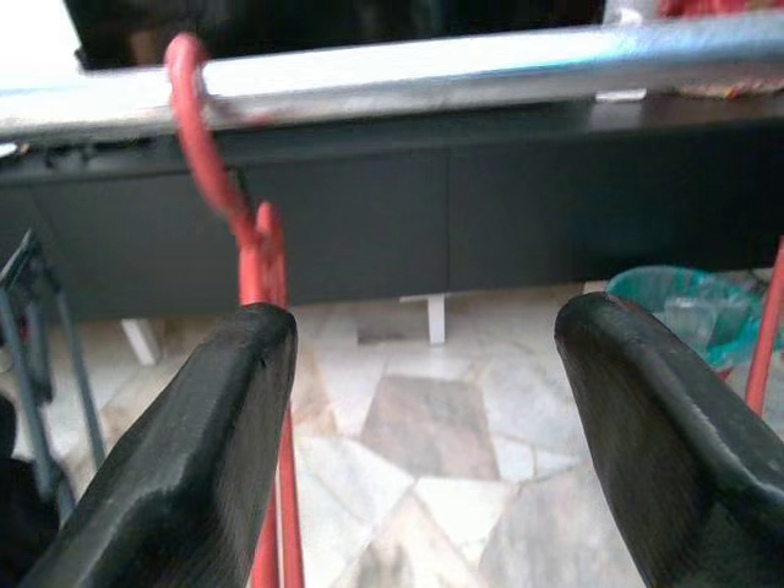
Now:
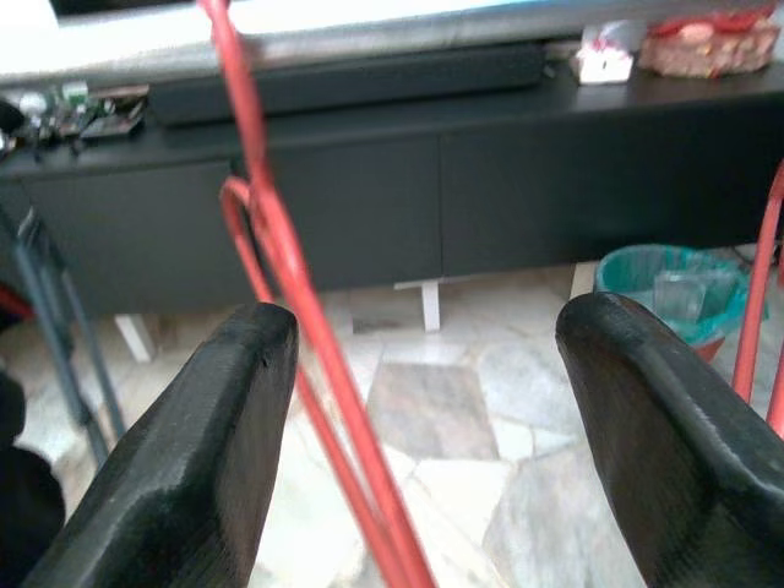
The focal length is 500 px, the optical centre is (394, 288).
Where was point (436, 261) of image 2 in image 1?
[442, 275]
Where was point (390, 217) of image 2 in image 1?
[396, 230]
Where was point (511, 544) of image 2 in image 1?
[507, 568]
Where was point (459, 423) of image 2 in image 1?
[461, 440]
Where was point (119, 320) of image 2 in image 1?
[125, 323]
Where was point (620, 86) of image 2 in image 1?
[636, 104]
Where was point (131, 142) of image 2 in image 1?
[143, 149]
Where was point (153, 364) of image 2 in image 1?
[158, 367]
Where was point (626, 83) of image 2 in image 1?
[642, 102]
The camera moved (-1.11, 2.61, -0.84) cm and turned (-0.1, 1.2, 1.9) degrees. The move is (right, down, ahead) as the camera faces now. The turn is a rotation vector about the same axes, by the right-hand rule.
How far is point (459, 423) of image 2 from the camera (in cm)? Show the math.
Match in image 1: (461, 440)
Lens distortion: small
Without the rotation = (461, 440) rotated by (0.1, -1.2, -1.9) degrees = (455, 437)
Parallax in y = 437 - 423 = 14 px
Pixels from centre = 437 - 288 = 149 px
Depth = (focal length * move down - pixels from centre * move ahead) / parallax = (500 * 2.61 - 149 * (-0.84)) / 14 = (1305 - (-125.16)) / 14 = 1430.16 / 14 = 102.2 cm
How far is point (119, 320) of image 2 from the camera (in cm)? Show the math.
Match in image 1: (125, 323)
Lens distortion: small
Without the rotation = (125, 323) rotated by (0.1, -1.2, -1.9) degrees = (113, 332)
Parallax in y = 332 - 320 = 12 px
Pixels from centre = 332 - 288 = 44 px
Depth = (focal length * move down - pixels from centre * move ahead) / parallax = (500 * 2.61 - 44 * (-0.84)) / 12 = (1305 - (-36.96)) / 12 = 1341.96 / 12 = 111.8 cm
